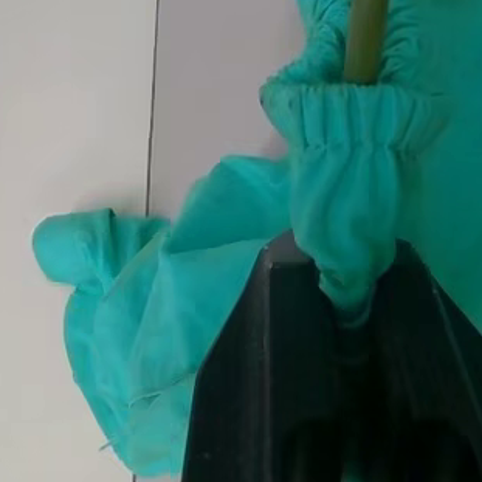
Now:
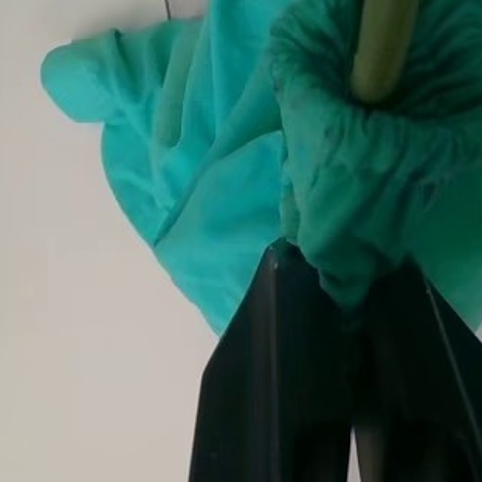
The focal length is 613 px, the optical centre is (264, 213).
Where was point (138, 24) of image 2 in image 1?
[130, 210]
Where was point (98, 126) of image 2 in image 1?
[70, 288]
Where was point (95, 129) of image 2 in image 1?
[66, 291]
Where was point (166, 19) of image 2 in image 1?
[147, 212]
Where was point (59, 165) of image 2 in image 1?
[19, 322]
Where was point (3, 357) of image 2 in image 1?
out of view
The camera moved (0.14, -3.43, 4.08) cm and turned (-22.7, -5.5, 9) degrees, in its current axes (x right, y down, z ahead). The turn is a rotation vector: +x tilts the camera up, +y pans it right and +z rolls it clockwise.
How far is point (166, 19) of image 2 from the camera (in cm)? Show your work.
Same point in image 1: (147, 212)
Lens distortion: small
With the camera's turn undone = (147, 212) rotated by (22.7, 5.5, -9) degrees = (182, -26)
Disparity in y = -26 - 19 = -45 px
Pixels from centre = -26 - 213 = -239 px
Depth = (focal length * move down - pixels from centre * move ahead) / disparity = (613 * (-3.43) - (-239) * 4.08) / (-45) = (-2102.59 - (-975.12)) / (-45) = -1127.47 / (-45) = 25.1 cm
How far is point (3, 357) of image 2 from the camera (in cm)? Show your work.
Same point in image 1: out of view, so can't triangulate
Estimated depth ~ 38.2 cm
